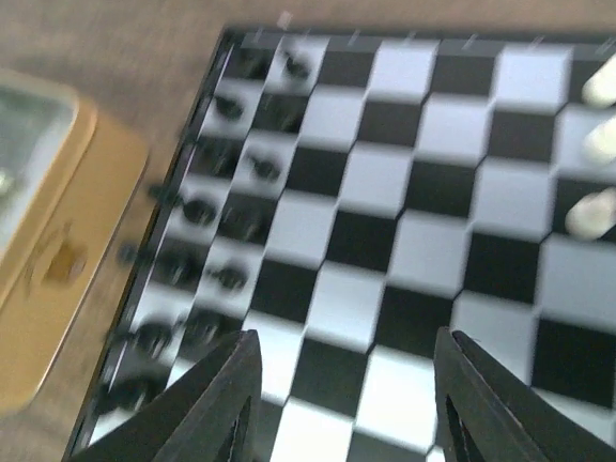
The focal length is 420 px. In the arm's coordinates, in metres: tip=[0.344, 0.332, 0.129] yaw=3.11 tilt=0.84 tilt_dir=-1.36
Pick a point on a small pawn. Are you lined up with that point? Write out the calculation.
Small pawn: pixel (593, 216)
Spot straight below the gripper: (404, 360)
Gap right in the picture ≈ 0.080 m
Gap up in the picture ≈ 0.055 m
Picture right, in the arm's axes = (cos(yaw), sin(yaw)) = (cos(3.11), sin(3.11)) = (-1.000, 0.032)
Picture up, in the arm's axes = (-sin(yaw), cos(yaw)) = (-0.032, -1.000)
Move = gap right × picture right + gap up × picture up = 0.080 × (-1.000, 0.032) + 0.055 × (-0.032, -1.000) = (-0.082, -0.052) m
New position = tip + move = (0.344, 0.332) + (-0.082, -0.052) = (0.262, 0.280) m
Distance to move = √((-0.082)² + (-0.052)²) = 0.097 m
Lined up (within 0.02 m)? 0.097 ≥ 0.02, so no
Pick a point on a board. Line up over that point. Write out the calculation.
Board: pixel (433, 172)
Spot straight below the gripper: (404, 360)
Gap right in the picture ≈ 0.019 m
Gap up in the picture ≈ 0.086 m
Picture right, in the arm's axes = (cos(yaw), sin(yaw)) = (cos(3.11), sin(3.11)) = (-1.000, 0.032)
Picture up, in the arm's axes = (-sin(yaw), cos(yaw)) = (-0.032, -1.000)
Move = gap right × picture right + gap up × picture up = 0.019 × (-1.000, 0.032) + 0.086 × (-0.032, -1.000) = (-0.022, -0.085) m
New position = tip + move = (0.344, 0.332) + (-0.022, -0.085) = (0.322, 0.247) m
Distance to move = √((-0.022)² + (-0.085)²) = 0.088 m
Lined up already (within 0.02 m)? 0.088 ≥ 0.02, so no
